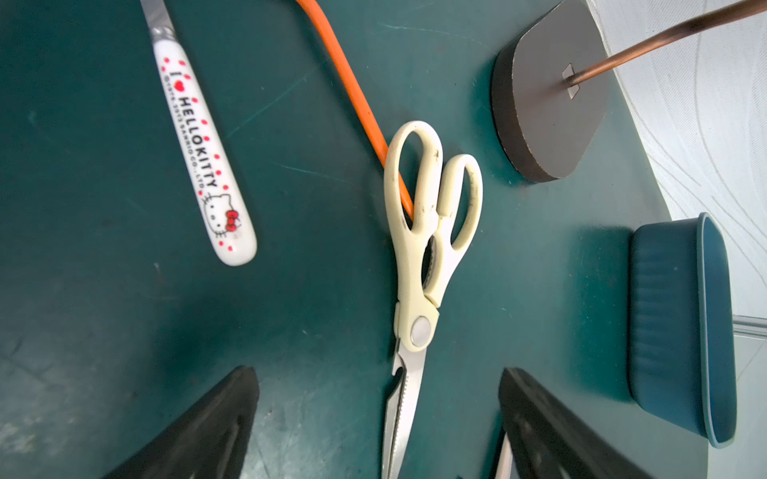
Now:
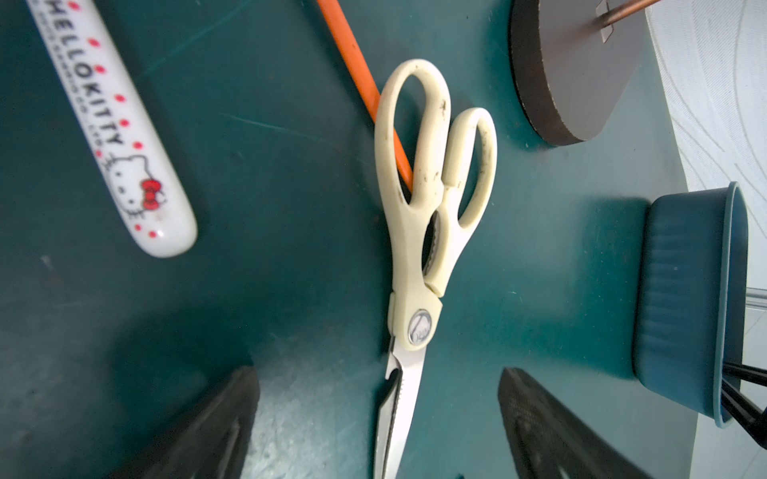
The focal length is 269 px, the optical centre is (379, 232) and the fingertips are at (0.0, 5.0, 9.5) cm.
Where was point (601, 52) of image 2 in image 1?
[569, 106]
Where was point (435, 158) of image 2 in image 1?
[431, 194]
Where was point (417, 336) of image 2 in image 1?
[419, 339]
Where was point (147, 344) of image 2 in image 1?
[216, 331]
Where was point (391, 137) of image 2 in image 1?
[397, 179]
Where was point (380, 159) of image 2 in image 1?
[388, 195]
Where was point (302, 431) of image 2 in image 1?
[323, 416]
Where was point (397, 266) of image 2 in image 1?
[401, 279]
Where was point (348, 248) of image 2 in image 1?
[362, 264]
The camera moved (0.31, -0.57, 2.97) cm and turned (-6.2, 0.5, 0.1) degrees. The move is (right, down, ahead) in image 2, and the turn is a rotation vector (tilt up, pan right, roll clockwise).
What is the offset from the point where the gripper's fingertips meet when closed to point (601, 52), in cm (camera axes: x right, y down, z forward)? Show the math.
Match in image 1: (569, 106)
Lens distortion: small
Corrected for the turn = (569, 106) rotated by (6.2, -0.5, -0.1) degrees = (576, 69)
Parallax in x = 576 - 601 = -25 px
Pixels from centre = 576 - 379 = 197 px
Depth = (focal length * move right - pixels from centre * move ahead) / parallax = (269 * 0.31 - 197 * 2.97) / (-25) = (83.39 - 585.09) / (-25) = -501.7 / (-25) = 20.1 cm
Right of the camera ≈ 16.7 cm
Down from the camera ≈ -12.7 cm
Offset = (right, down, depth) - fingertips = (16.7, -12.7, 20.1) - (0.0, 5.0, 9.5) = (16.7, -17.7, 10.6) cm
Is that point where the fingertips would close? no
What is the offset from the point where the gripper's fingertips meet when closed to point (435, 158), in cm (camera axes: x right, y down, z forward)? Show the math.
Match in image 1: (431, 194)
Lens distortion: small
Corrected for the turn = (431, 194) rotated by (6.2, -0.5, -0.1) degrees = (430, 164)
Parallax in y = 164 - 158 = 6 px, too small to triangulate
Depth ≈ 12.0 cm
Right of the camera ≈ 2.5 cm
Down from the camera ≈ -3.1 cm
Offset = (right, down, depth) - fingertips = (2.5, -3.1, 12.0) - (0.0, 5.0, 9.5) = (2.5, -8.1, 2.5) cm
Is that point where the fingertips would close? no
